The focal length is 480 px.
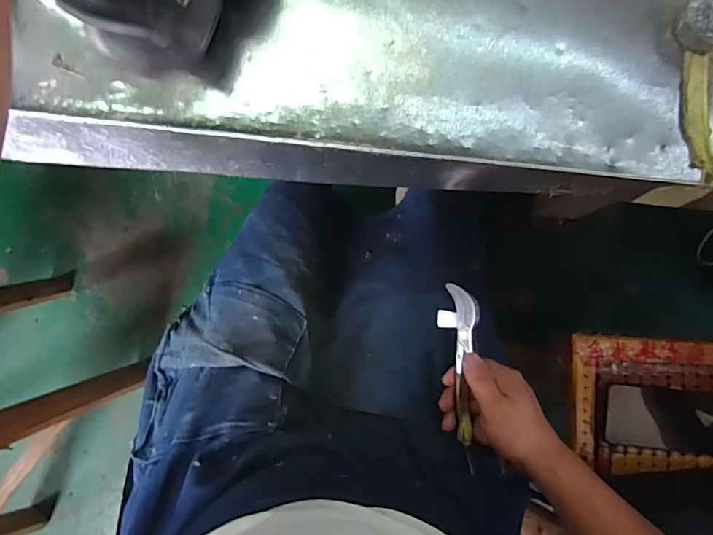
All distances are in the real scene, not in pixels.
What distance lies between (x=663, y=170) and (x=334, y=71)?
0.280 m

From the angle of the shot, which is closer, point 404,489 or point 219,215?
point 404,489

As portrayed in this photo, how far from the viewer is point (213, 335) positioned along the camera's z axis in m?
0.546

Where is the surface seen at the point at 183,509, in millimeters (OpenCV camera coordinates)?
(-162, 227, 453)

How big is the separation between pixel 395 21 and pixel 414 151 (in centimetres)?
11.3

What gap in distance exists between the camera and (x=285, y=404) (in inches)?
21.00

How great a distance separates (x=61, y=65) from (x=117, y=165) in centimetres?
9.0

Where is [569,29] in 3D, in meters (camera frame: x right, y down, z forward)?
(0.175, -0.196, 0.398)

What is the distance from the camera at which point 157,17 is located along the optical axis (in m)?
0.360

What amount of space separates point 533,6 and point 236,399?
1.515 feet

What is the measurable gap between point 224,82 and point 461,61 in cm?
19.6

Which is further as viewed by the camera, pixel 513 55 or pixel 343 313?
pixel 343 313

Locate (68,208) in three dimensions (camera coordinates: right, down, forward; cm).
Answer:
(-65.1, -13.3, 109.3)

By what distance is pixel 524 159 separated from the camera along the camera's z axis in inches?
15.34

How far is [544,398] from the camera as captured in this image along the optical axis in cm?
94.6

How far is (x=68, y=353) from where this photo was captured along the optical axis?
42.78 inches

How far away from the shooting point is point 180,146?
0.406 m

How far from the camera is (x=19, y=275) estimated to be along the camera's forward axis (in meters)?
1.095

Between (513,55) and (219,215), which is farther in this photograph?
(219,215)

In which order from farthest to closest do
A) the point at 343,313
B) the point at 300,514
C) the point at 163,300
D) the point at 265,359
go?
the point at 163,300
the point at 343,313
the point at 265,359
the point at 300,514

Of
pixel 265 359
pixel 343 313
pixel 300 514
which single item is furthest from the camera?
pixel 343 313

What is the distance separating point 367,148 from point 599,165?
18.8cm

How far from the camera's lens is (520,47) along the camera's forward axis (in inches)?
15.67
